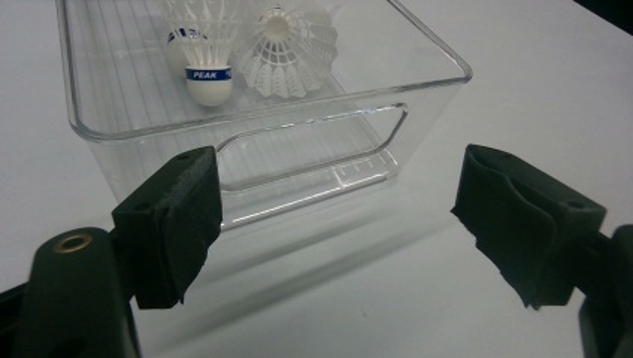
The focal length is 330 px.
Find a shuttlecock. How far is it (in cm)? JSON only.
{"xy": [288, 52], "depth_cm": 24.0}
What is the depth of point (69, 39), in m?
0.115
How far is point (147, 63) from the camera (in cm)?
21.8
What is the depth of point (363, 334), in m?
0.143
